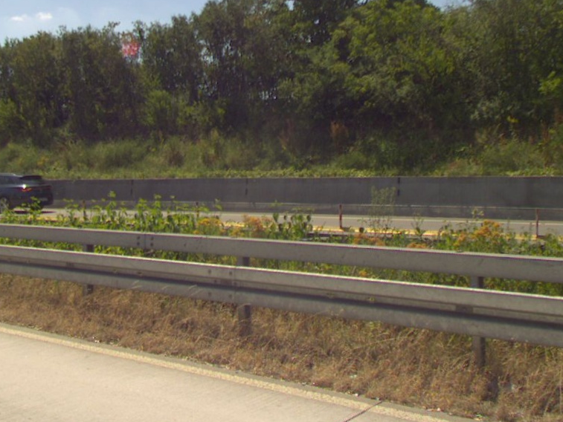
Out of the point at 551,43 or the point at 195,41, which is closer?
the point at 551,43

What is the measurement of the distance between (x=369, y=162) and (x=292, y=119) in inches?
181

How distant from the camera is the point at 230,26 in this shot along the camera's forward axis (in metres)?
29.9

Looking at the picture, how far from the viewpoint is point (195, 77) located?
30.8m

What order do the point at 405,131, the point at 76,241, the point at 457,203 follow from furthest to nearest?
the point at 405,131 > the point at 457,203 > the point at 76,241

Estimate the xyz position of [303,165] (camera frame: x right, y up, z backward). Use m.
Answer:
(0.66, 1.45, -24.35)

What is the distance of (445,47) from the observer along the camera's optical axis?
23.0m

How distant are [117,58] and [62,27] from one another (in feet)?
9.74

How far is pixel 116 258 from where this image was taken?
6.89 meters

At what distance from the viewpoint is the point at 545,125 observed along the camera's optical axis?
897 inches

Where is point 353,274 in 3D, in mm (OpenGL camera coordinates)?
(622, -553, -6956)

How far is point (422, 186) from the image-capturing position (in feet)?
71.6

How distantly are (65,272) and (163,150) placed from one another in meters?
21.1

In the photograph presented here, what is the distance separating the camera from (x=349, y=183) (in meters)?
22.8

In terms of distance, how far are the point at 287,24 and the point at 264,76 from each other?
13.7 ft

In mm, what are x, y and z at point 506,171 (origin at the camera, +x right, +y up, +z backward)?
(5987, 1089, -21394)

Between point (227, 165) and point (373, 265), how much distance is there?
20.0 metres

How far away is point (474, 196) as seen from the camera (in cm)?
2117

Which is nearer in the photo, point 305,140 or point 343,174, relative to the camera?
point 343,174

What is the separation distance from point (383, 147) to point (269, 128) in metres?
5.26

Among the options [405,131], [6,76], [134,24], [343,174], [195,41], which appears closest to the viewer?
[343,174]

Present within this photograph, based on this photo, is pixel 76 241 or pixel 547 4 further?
pixel 547 4

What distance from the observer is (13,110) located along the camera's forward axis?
110 ft
